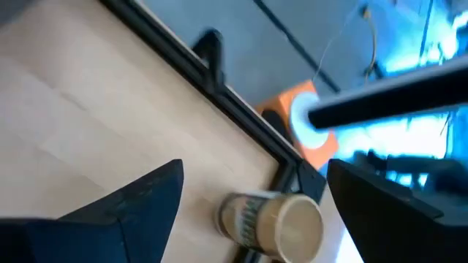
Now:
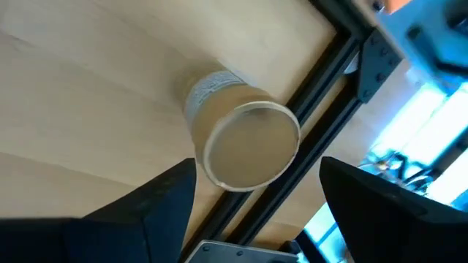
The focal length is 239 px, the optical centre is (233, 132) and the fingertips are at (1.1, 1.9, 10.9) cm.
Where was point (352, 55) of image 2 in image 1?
[293, 177]
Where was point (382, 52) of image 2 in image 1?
[313, 176]
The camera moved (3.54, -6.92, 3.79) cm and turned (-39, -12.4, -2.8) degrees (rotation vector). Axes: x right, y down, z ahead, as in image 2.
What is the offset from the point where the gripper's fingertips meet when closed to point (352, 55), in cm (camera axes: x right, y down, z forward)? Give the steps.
Same point in image 1: (293, 177)
Lens distortion: small
Corrected for the turn = (293, 177) rotated by (39, 12.4, 2.8) degrees = (367, 4)
Disparity in y = 4 − 55 = -51 px
Pixels from centre = 4 − 132 = -128 px
Depth = (focal length × move down − pixels from centre × move ahead) ÷ disparity = (239 × (-6.92) − (-128) × 3.79) ÷ (-51) = (-1653.88 − (-485.12)) ÷ (-51) = -1168.76 ÷ (-51) = 22.9 cm
Right of the camera = (x − centre x) × depth ÷ focal length = (352 − 233) × 22.9 ÷ 239 = 11.4 cm
Down from the camera = (y − centre y) × depth ÷ focal length = (55 − 132) × 22.9 ÷ 239 = -7.4 cm
Offset = (right, down, depth) − fingertips = (11.4, -7.4, 22.9) − (1.1, 1.9, 10.9) = (10.3, -9.3, 12.0) cm
Between the fingers? no
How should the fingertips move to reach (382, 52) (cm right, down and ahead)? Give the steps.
Same point in image 1: (313, 176)
Lens distortion: small
Corrected for the turn = (313, 176) rotated by (39, 12.4, 2.8) degrees = (394, 3)
Disparity in y = 3 − 52 = -49 px
Pixels from centre = 3 − 132 = -129 px
Depth = (focal length × move down − pixels from centre × move ahead) ÷ disparity = (239 × (-6.92) − (-129) × 3.79) ÷ (-49) = (-1653.88 − (-488.91)) ÷ (-49) = -1164.97 ÷ (-49) = 23.8 cm
Right of the camera ≈ 15.1 cm
Down from the camera ≈ -8.0 cm
Offset = (right, down, depth) − fingertips = (15.1, -8.0, 23.8) − (1.1, 1.9, 10.9) = (14.0, -9.9, 12.9) cm
Between the fingers? no
